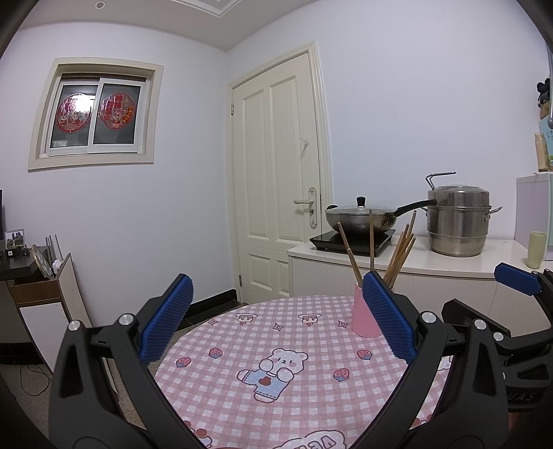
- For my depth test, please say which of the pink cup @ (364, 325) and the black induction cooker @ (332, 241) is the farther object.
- the black induction cooker
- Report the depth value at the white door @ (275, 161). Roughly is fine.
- about 147 cm
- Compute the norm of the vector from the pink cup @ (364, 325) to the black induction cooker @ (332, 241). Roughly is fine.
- about 43 cm
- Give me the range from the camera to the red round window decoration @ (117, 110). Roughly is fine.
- about 114 cm
